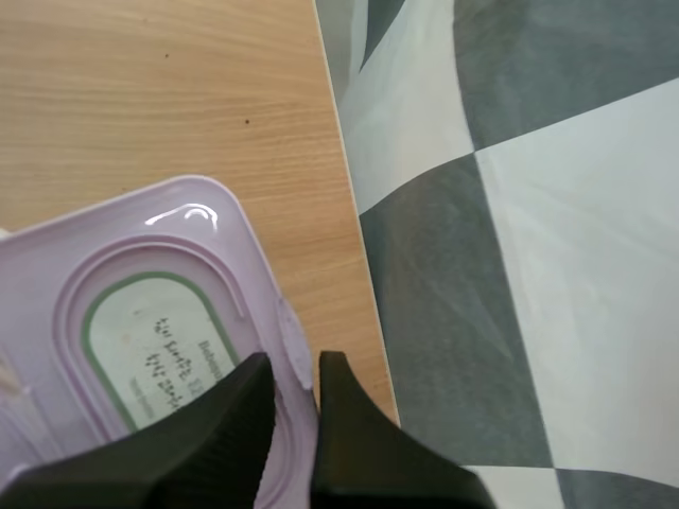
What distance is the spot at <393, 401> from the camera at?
around 0.239 m
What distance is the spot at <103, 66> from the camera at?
around 0.187 m
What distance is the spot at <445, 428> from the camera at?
around 0.223 m
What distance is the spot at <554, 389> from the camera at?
around 0.187 m
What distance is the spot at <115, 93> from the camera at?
around 0.187 m
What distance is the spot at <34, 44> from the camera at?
around 0.174 m
